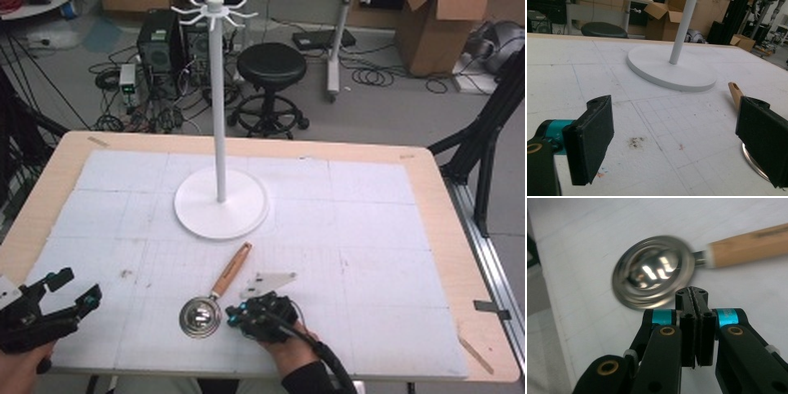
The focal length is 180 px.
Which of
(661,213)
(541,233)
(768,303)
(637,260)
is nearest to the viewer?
(768,303)

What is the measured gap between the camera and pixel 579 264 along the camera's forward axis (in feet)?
0.587

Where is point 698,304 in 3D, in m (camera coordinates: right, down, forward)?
(0.019, 0.004, 0.082)

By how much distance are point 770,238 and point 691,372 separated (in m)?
0.103

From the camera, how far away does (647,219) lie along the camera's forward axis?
0.620ft

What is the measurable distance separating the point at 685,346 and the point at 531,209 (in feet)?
0.982

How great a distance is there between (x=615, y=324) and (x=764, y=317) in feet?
0.344

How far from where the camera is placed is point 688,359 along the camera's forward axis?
0.245ft

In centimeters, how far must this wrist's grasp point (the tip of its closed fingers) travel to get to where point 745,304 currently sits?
4.4

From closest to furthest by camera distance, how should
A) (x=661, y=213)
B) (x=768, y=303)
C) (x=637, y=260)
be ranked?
(x=768, y=303) → (x=637, y=260) → (x=661, y=213)

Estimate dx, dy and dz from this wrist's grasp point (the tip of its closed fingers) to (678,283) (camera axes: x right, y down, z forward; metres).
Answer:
(-0.001, -0.016, 0.023)

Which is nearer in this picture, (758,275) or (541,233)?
(758,275)

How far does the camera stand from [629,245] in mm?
175

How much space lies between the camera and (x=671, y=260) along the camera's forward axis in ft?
0.491

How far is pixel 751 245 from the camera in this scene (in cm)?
11.8

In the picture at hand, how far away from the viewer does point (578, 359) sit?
12.9 centimetres

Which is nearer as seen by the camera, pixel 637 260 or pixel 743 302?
pixel 743 302

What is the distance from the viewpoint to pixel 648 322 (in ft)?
0.270

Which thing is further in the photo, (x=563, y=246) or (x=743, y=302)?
(x=563, y=246)

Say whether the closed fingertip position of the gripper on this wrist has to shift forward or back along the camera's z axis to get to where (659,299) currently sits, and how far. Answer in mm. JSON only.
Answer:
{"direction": "forward", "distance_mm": 23}

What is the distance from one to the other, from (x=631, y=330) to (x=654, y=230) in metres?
0.103

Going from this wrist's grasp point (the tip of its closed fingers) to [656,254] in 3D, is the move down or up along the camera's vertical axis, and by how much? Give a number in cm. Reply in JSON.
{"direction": "up", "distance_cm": 4.3}

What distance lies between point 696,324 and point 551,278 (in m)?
0.160

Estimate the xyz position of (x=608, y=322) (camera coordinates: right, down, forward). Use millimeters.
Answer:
(-37, 20, 138)

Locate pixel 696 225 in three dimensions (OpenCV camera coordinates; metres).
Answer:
(0.037, -0.068, 0.168)

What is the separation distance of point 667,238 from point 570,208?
15.3cm

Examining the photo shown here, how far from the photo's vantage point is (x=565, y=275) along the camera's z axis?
17.6 cm
